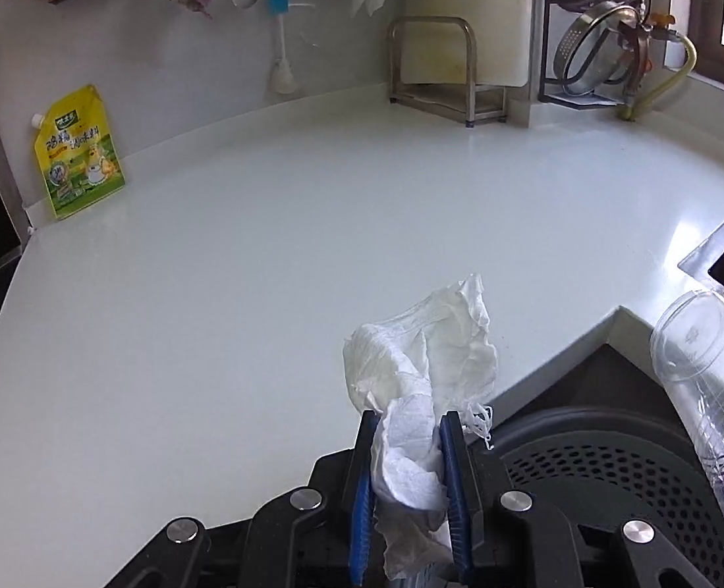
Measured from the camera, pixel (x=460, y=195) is 36.9cm away.
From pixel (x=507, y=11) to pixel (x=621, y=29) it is 17.5cm.
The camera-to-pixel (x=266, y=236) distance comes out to 34.0cm.
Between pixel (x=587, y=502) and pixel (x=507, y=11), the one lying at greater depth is pixel (x=507, y=11).
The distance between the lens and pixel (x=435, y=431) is 10.7cm.
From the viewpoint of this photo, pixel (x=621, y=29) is 39.3cm away.
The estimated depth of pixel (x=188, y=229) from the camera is 37.4cm.
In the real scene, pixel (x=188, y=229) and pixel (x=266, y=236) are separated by 9.9cm, point to point.
